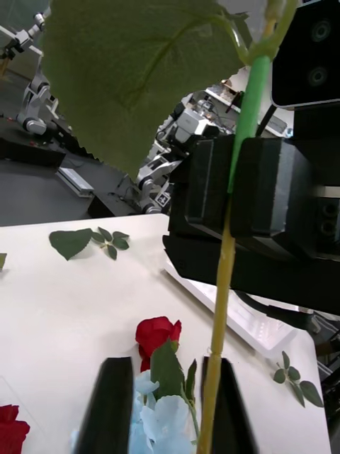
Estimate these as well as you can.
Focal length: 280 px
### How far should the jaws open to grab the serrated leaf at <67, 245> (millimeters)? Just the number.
68

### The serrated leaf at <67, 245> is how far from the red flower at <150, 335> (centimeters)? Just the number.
26.0

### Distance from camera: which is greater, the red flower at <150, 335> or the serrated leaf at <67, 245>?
serrated leaf

